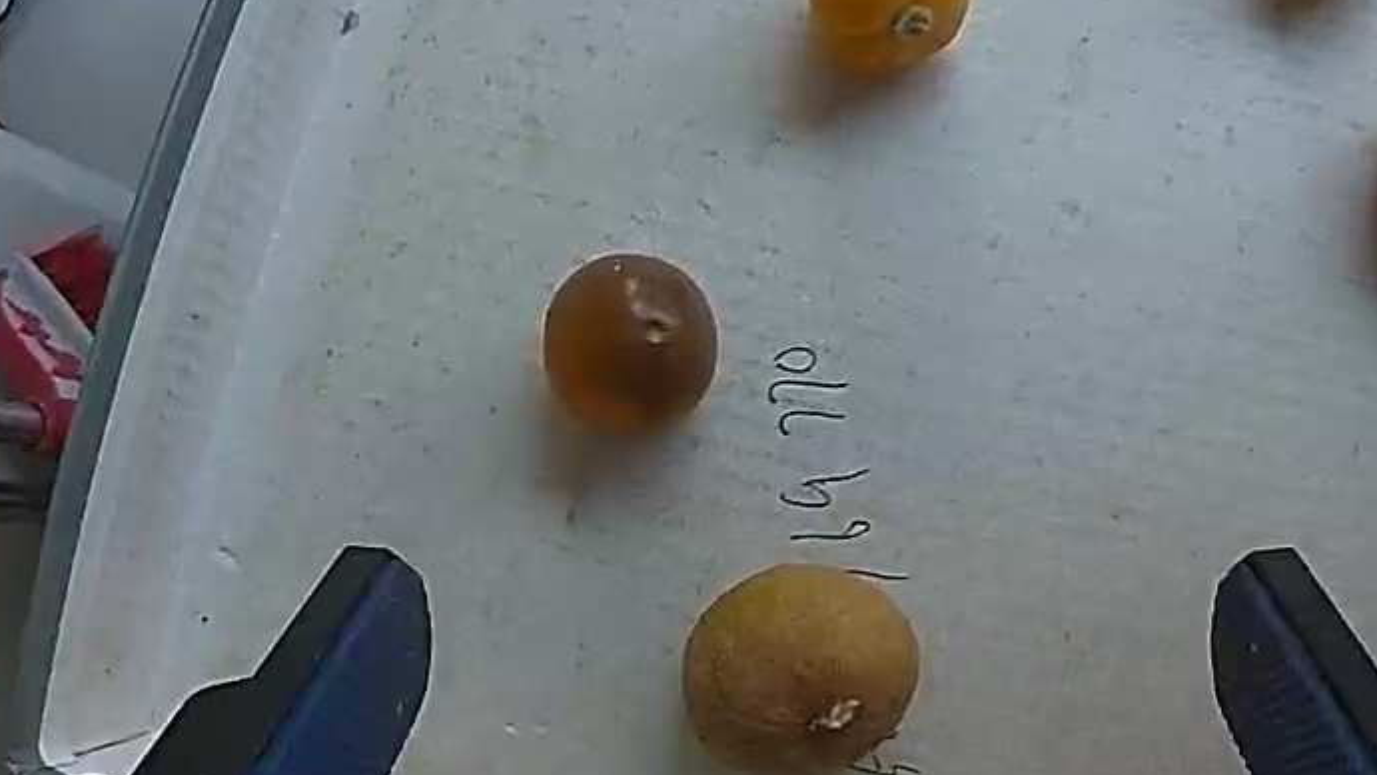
### On screen, is the brown round fruit at [801, 660] positioned down or up compared with the white tray at [1110, 316]?
Down.

### Getting the brown round fruit at [801, 660] to the white tray at [1110, 316] means moving it which way on screen, right or left?
Right.

### From what you can see, is the brown round fruit at [801, 660] too wide to fit between fingers opened to 0.06 meters?
No.

